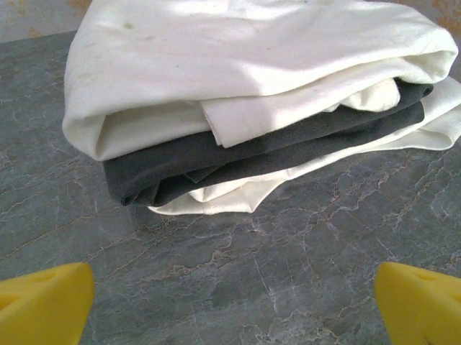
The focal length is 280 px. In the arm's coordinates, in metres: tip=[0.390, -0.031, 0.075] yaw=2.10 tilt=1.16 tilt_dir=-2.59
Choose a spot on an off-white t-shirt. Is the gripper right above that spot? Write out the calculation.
Off-white t-shirt: pixel (238, 50)
Spot straight below the gripper: (242, 319)
Offset right in the picture ≈ 0.003 m
Offset up in the picture ≈ 0.132 m
Picture right, in the arm's axes = (cos(yaw), sin(yaw)) = (cos(2.10), sin(2.10)) = (-0.505, 0.863)
Picture up, in the arm's axes = (-sin(yaw), cos(yaw)) = (-0.863, -0.505)
Move = offset right · picture right + offset up · picture up = 0.003 · (-0.505, 0.863) + 0.132 · (-0.863, -0.505) = (-0.115, -0.064) m
New position = tip + move = (0.390, -0.031) + (-0.115, -0.064) = (0.275, -0.095) m
Length of the move = √((-0.115)² + (-0.064)²) = 0.132 m
Lined up (within 0.02 m)? 0.132 ≥ 0.02, so no
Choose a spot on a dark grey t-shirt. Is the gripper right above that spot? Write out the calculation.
Dark grey t-shirt: pixel (238, 158)
Spot straight below the gripper: (242, 319)
Offset right in the picture ≈ 0.001 m
Offset up in the picture ≈ 0.070 m
Picture right, in the arm's axes = (cos(yaw), sin(yaw)) = (cos(2.10), sin(2.10)) = (-0.505, 0.863)
Picture up, in the arm's axes = (-sin(yaw), cos(yaw)) = (-0.863, -0.505)
Move = offset right · picture right + offset up · picture up = 0.001 · (-0.505, 0.863) + 0.070 · (-0.863, -0.505) = (-0.061, -0.034) m
New position = tip + move = (0.390, -0.031) + (-0.061, -0.034) = (0.329, -0.065) m
Length of the move = √((-0.061)² + (-0.034)²) = 0.070 m
Lined up (within 0.02 m)? 0.070 ≥ 0.02, so no
